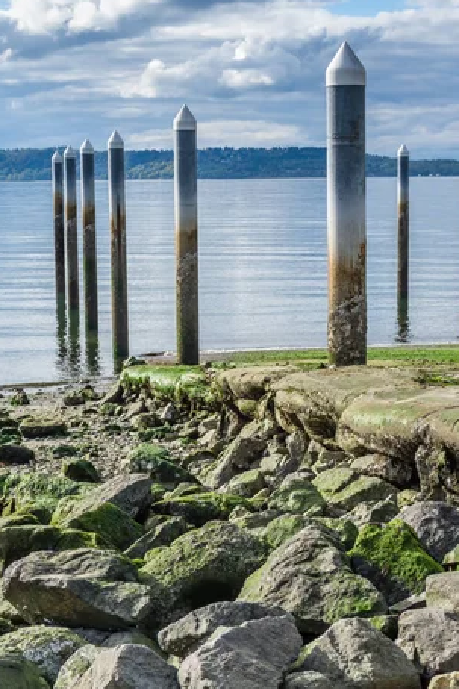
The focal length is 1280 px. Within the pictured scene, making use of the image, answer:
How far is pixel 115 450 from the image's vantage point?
49.7 feet

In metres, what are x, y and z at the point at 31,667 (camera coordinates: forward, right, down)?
(6.30, -0.98, 1.59)

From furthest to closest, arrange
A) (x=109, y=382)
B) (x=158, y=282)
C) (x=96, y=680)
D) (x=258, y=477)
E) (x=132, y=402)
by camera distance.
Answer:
1. (x=158, y=282)
2. (x=109, y=382)
3. (x=132, y=402)
4. (x=258, y=477)
5. (x=96, y=680)

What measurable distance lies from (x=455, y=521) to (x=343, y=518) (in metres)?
0.77

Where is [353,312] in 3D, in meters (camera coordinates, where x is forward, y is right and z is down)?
(13.76, 1.33, -0.34)

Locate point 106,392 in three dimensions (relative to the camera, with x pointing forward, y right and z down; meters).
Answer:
(19.86, -1.90, 0.75)

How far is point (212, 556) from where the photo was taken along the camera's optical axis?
7.49 metres

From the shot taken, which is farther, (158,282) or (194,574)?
(158,282)

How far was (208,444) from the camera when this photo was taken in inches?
571

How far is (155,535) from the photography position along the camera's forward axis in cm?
880

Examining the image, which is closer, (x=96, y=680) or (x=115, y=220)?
(x=96, y=680)

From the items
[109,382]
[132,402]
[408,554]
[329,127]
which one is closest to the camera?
[408,554]

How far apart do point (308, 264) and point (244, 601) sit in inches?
1953

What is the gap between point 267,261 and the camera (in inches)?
2296

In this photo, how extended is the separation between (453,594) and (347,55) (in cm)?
854

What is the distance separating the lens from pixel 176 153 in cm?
2041

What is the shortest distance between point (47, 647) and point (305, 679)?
1.67 metres

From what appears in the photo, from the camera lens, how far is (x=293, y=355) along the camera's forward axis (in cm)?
2307

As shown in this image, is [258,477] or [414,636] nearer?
[414,636]

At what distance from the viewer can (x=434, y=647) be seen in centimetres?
582

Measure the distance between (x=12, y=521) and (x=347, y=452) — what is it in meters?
3.45

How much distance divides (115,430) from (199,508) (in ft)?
23.1

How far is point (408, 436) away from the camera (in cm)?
1030
